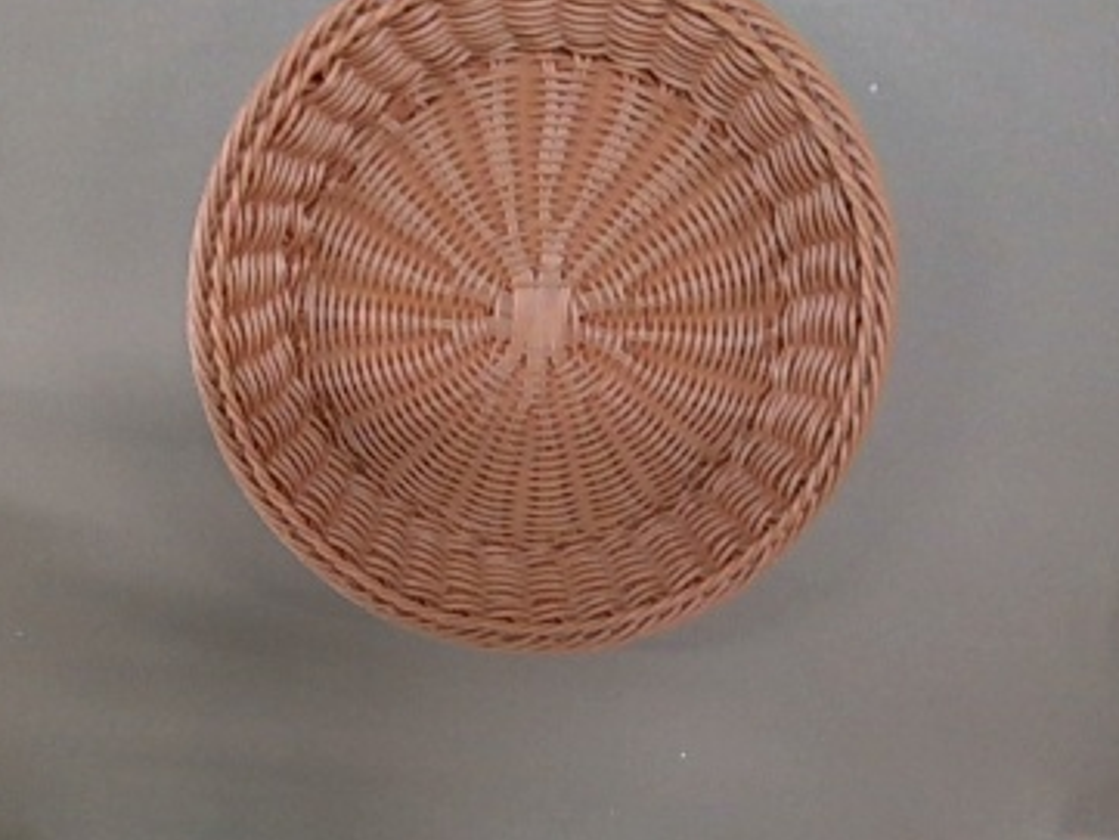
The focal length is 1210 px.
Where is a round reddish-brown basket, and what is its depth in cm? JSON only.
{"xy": [547, 240], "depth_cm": 53.0}
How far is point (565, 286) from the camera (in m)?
0.535
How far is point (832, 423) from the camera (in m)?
0.514
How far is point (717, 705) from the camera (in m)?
0.616
